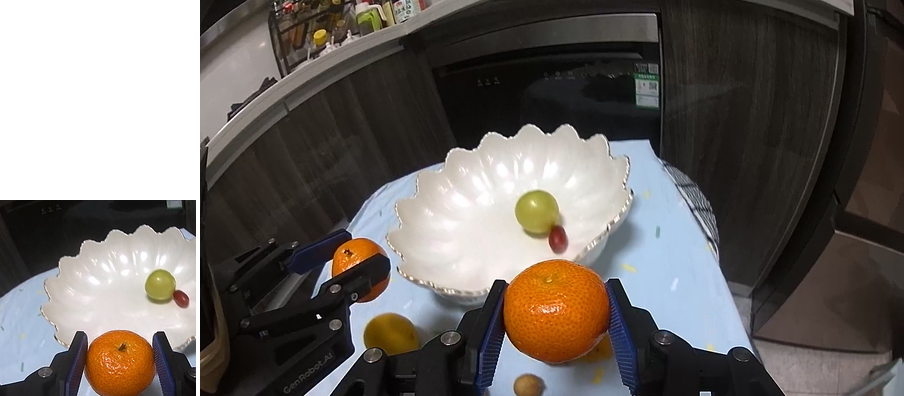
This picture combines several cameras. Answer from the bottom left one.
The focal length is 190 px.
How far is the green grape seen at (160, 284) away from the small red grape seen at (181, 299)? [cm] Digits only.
4.1
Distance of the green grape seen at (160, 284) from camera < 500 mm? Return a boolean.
True
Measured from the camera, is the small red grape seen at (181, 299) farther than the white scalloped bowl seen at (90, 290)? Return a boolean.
False
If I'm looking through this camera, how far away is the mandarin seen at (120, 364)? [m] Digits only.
0.102
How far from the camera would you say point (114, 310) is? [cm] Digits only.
31.4
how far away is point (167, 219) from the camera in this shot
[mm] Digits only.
488
